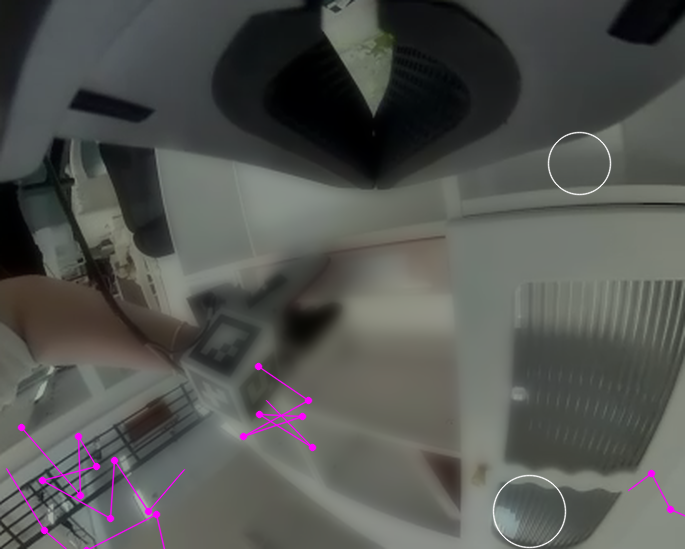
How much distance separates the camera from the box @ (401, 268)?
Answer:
25.6cm
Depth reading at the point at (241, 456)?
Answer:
373.6cm
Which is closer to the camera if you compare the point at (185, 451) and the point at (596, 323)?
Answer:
the point at (596, 323)
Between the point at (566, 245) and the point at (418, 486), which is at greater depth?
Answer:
the point at (418, 486)
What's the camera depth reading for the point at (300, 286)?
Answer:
27.3cm
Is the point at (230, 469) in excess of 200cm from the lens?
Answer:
yes
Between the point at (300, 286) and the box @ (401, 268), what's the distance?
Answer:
11.0cm
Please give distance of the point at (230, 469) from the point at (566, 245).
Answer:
531.7cm
